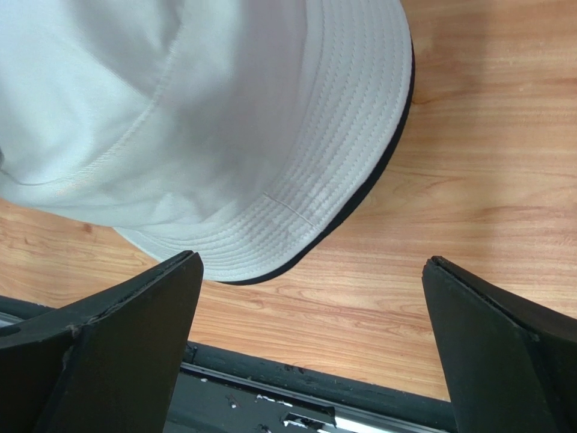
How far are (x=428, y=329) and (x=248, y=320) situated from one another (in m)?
0.18

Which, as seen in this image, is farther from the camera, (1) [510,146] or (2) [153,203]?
(1) [510,146]

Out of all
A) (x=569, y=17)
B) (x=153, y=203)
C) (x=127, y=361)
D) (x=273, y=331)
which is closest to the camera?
(x=127, y=361)

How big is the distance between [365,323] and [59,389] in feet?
1.00

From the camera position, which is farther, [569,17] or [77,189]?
[569,17]

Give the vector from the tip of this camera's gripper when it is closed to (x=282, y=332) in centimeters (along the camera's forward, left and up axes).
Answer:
(23.9, 1.3, -9.9)

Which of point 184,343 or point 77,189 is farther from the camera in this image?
point 77,189

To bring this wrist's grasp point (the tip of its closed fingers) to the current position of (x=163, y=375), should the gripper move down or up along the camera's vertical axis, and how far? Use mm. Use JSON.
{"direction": "down", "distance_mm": 31}

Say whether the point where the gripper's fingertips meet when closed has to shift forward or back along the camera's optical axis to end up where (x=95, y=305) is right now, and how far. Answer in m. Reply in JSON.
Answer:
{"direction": "back", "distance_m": 0.055}

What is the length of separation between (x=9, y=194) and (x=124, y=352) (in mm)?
122

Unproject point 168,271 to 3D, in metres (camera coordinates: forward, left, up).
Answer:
(0.123, 0.037, -0.017)

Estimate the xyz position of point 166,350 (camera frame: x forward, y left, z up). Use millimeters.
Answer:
(119, 37, -41)

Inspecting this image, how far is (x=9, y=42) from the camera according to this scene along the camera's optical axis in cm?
14.1

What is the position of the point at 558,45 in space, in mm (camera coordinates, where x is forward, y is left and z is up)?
(264, -194, 123)

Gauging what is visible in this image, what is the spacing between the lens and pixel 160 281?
115 millimetres

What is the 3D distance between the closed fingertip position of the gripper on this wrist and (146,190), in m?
0.08

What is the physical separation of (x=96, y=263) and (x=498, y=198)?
1.525ft

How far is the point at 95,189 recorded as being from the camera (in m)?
0.16

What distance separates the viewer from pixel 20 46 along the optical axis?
13.9cm

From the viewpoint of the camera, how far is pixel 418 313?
1.068 ft

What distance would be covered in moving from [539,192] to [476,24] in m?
0.14

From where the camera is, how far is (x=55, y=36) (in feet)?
0.43

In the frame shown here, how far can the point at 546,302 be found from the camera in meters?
0.28

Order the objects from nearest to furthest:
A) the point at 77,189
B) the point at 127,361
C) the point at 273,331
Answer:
the point at 127,361
the point at 77,189
the point at 273,331

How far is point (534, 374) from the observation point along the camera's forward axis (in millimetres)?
70

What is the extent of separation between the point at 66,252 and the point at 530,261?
539mm

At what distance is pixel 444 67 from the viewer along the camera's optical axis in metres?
0.30
